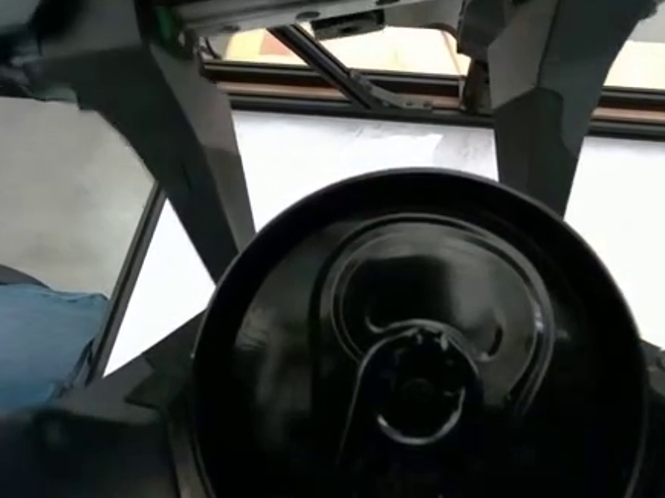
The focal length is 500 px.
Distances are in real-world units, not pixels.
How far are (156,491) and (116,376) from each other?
1.6 cm

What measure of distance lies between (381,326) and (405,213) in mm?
18

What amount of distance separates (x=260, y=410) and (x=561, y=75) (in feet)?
0.317

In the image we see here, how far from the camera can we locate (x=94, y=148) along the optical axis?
1.733 metres

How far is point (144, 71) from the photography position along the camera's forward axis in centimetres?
10.0

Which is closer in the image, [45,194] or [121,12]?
[121,12]

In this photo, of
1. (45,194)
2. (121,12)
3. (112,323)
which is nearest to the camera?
(121,12)

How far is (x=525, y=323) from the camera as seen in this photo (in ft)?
0.244

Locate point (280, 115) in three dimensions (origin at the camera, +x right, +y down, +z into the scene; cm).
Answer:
(-6.6, -17.0, 63.0)

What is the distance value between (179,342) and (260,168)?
51.9 cm

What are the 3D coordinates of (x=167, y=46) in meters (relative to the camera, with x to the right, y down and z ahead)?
(-0.035, -0.043, 0.104)

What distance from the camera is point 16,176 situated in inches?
65.85

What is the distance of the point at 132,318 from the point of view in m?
0.486

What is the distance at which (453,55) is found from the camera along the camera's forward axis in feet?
2.195

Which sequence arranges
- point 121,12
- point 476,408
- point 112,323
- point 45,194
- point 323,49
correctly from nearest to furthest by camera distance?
point 476,408, point 121,12, point 112,323, point 323,49, point 45,194

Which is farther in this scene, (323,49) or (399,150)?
(399,150)

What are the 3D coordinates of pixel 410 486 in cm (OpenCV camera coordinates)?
(1.1, 3.3, 7.0)

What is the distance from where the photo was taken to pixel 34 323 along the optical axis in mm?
616

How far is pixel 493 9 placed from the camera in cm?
46.8

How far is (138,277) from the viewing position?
509 mm

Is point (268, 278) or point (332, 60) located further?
point (332, 60)

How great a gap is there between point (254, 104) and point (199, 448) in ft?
1.980

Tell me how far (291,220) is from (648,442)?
6.0 centimetres
